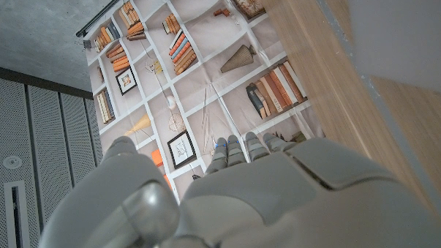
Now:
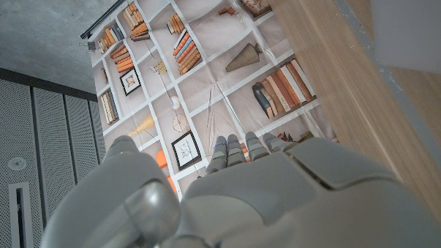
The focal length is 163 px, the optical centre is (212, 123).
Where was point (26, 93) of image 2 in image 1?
[21, 90]
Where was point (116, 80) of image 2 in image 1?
[112, 79]
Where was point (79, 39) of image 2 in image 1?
[74, 38]
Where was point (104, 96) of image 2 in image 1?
[100, 96]
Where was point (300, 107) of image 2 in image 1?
[292, 108]
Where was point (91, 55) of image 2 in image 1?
[87, 53]
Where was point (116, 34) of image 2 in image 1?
[112, 32]
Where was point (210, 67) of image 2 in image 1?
[205, 68]
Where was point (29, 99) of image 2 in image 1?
[24, 97]
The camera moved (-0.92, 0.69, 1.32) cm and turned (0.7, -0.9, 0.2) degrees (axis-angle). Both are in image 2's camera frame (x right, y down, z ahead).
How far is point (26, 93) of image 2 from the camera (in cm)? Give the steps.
In image 1: (21, 90)
Lens distortion: small
With the camera's turn undone = (21, 90) rotated by (-0.7, 0.9, -0.2) degrees = (27, 93)
Disparity in x = 27 - 26 = 1 px, too small to triangulate
Estimated depth ≈ 110.0 cm
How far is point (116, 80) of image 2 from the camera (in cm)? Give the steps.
In image 1: (112, 79)
Lens distortion: small
With the camera's turn undone = (112, 79) rotated by (-0.7, 0.9, -0.2) degrees = (116, 82)
Disparity in y = 82 - 80 = 2 px, too small to triangulate
Estimated depth ≈ 77.9 cm
